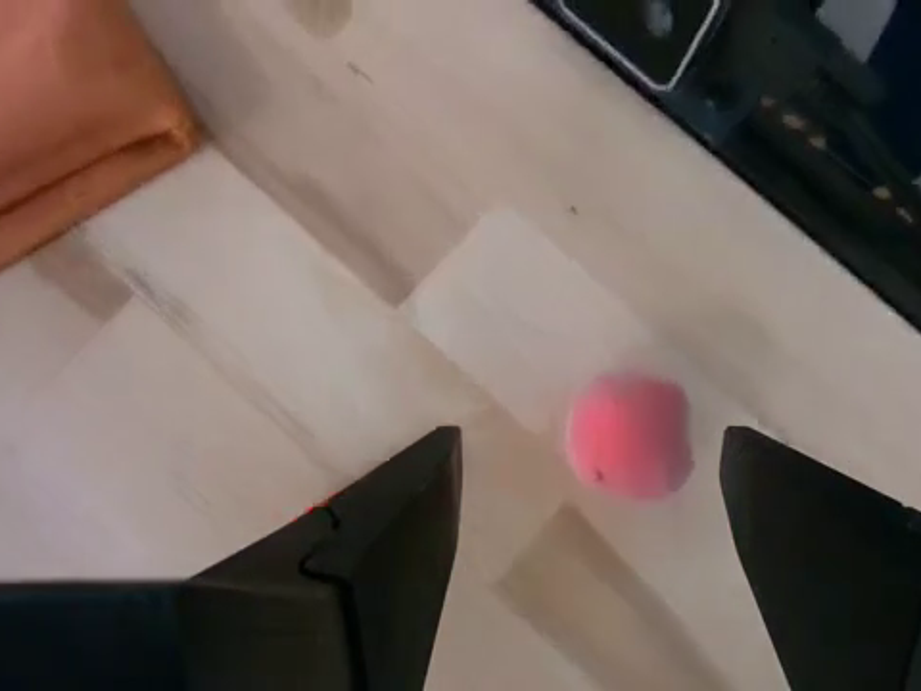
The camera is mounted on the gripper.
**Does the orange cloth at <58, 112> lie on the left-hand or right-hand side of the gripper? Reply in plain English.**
Left, judging by the image.

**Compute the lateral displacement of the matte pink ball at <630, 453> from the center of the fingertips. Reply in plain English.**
1.0 cm right or so.

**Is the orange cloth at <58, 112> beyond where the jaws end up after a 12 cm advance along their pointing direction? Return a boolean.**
false

